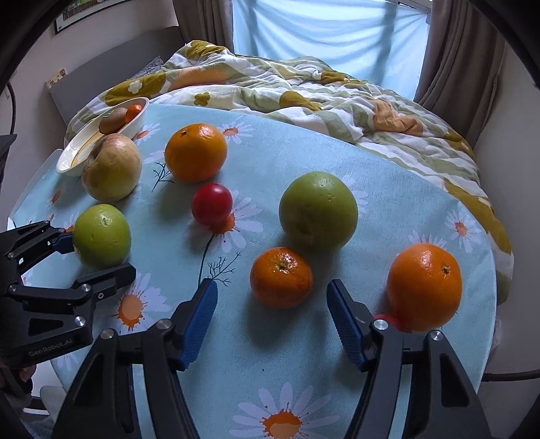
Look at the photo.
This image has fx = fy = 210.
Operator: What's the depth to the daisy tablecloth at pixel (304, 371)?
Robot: 10.3 cm
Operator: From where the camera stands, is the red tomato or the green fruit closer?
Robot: the green fruit
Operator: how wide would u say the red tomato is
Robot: 3.2 cm
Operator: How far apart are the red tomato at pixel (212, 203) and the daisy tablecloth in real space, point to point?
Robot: 12.7 cm
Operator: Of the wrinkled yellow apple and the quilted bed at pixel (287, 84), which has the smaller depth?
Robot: the wrinkled yellow apple
